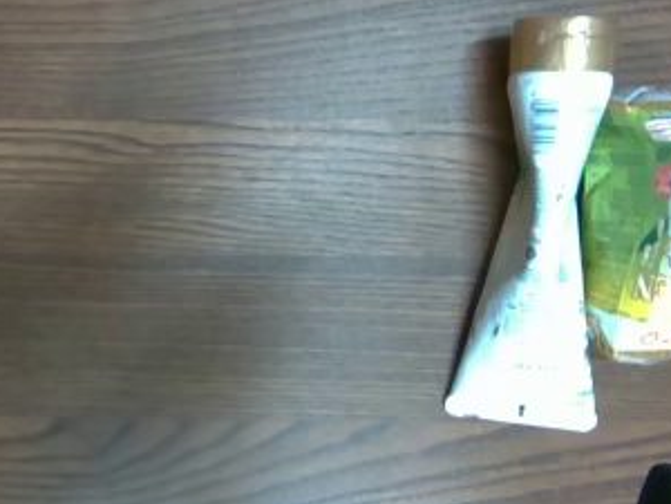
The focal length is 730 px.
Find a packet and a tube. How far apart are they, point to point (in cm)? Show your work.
Packet: pixel (663, 126), depth ≈ 33.5 cm
Tube: pixel (522, 372), depth ≈ 37.6 cm
Gap in the image plane ≈ 13.1 cm
Depth gap = 37.6 - 33.5 = 4.1 cm
Total distance = sqrt(gap in the image plane^2 + depth gap^2) = sqrt(13.1^2 + 4.1^2) = 13.7 cm
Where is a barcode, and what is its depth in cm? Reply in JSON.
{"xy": [542, 108], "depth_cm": 33.9}
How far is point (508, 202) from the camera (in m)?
0.394
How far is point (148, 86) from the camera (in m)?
0.389
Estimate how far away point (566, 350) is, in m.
0.369
